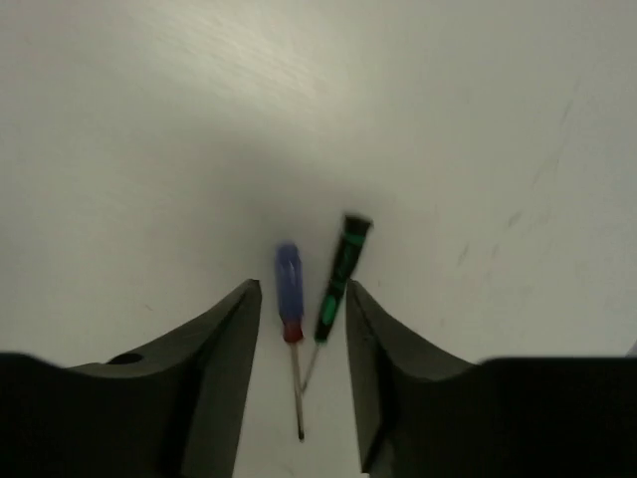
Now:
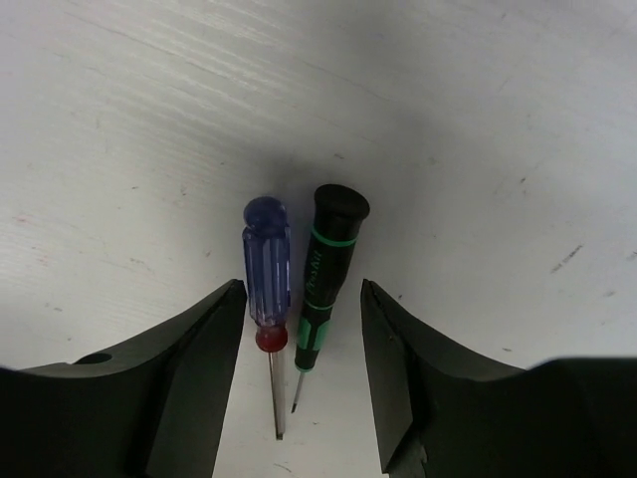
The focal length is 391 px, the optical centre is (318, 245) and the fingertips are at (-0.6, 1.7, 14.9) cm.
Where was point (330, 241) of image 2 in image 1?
[357, 237]
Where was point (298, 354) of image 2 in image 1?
[319, 329]
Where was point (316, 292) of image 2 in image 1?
[342, 274]
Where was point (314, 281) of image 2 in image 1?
[342, 267]
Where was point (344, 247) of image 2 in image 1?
[361, 243]
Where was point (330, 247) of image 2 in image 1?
[353, 244]
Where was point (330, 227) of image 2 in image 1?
[358, 228]
